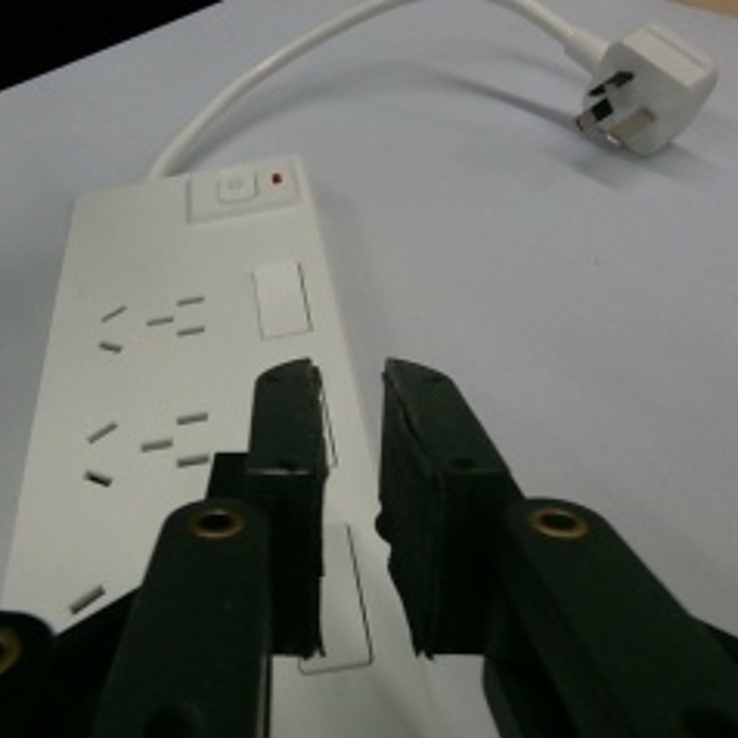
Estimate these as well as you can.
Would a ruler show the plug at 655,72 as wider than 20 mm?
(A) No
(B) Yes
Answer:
(B) Yes
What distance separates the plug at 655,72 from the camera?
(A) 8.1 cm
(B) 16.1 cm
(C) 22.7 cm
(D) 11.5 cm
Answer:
(C) 22.7 cm
